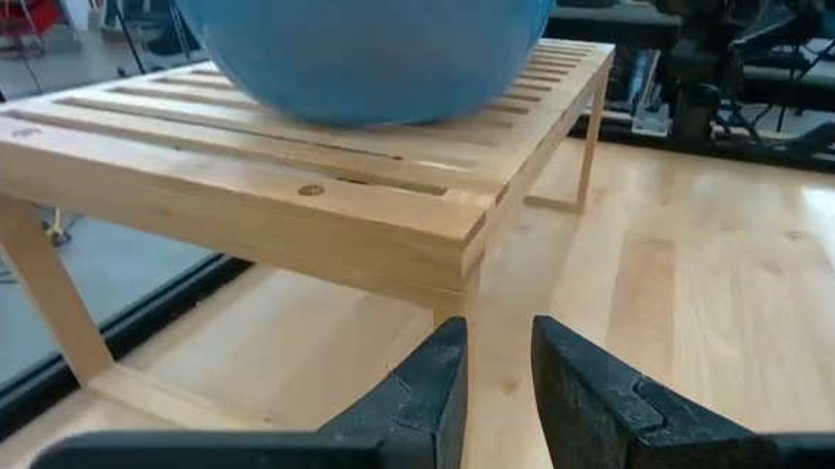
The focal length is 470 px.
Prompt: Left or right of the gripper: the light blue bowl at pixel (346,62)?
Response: Left for the light blue bowl at pixel (346,62).

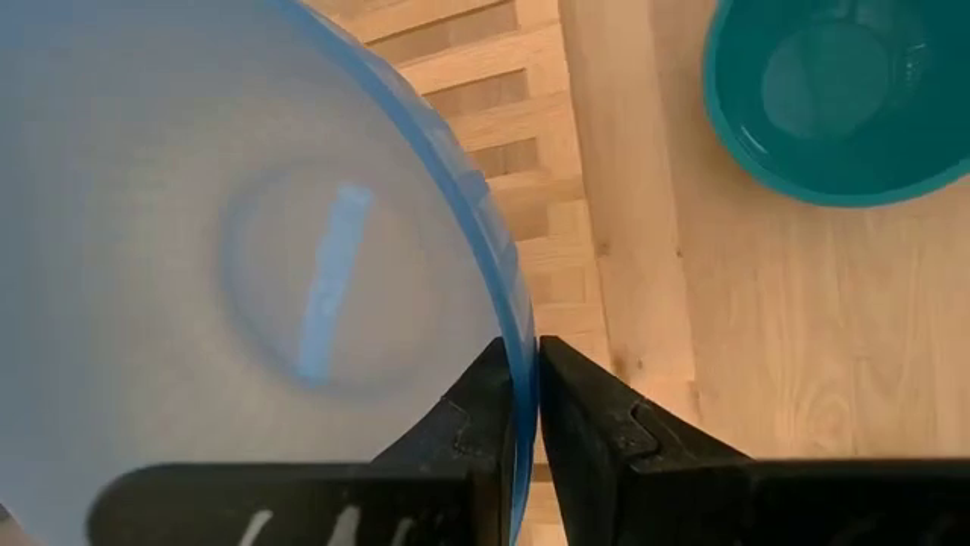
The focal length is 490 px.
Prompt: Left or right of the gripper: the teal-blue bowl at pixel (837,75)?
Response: Right for the teal-blue bowl at pixel (837,75).

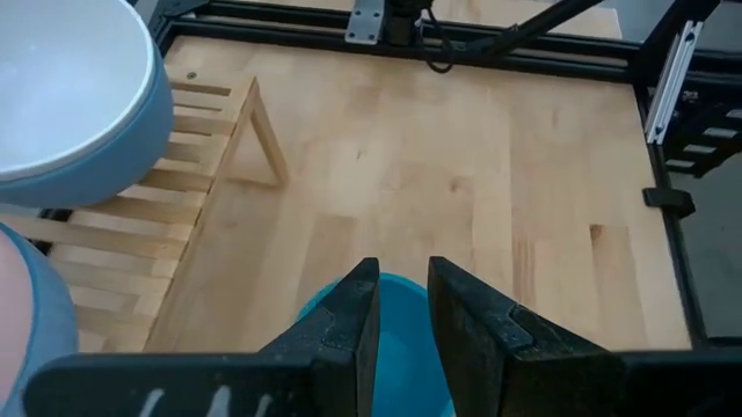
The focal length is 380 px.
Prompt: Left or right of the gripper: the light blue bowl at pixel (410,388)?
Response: Right for the light blue bowl at pixel (410,388).

